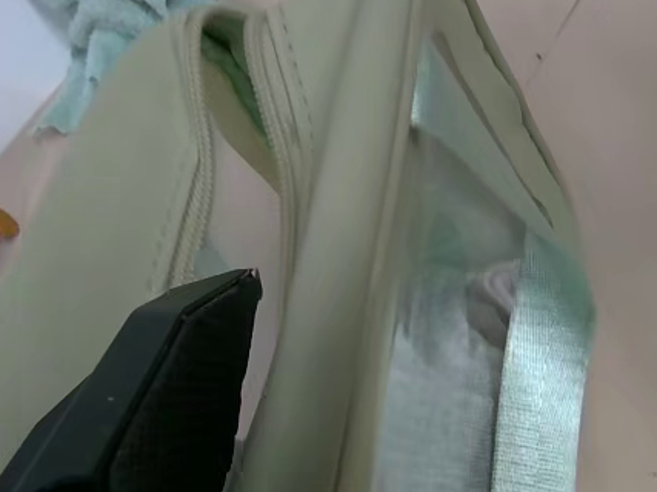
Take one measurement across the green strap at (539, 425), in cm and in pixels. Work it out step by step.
Real span ≈ 2.6 cm
Edges: (496, 423), (579, 428)
Span in pixels = √((579 − 496)² + (428 − 423)²) = 83 px
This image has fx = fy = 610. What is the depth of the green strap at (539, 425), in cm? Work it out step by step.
Distance from the camera = focal length × real span ÷ span in pixels = 610 × 2.6 ÷ 83 = 19.1 cm
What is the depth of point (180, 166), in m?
0.13
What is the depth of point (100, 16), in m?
0.43
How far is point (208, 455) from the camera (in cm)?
7.4
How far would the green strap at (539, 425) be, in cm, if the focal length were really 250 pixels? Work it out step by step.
Distance from the camera = focal length × real span ÷ span in pixels = 250 × 2.6 ÷ 83 = 7.8 cm
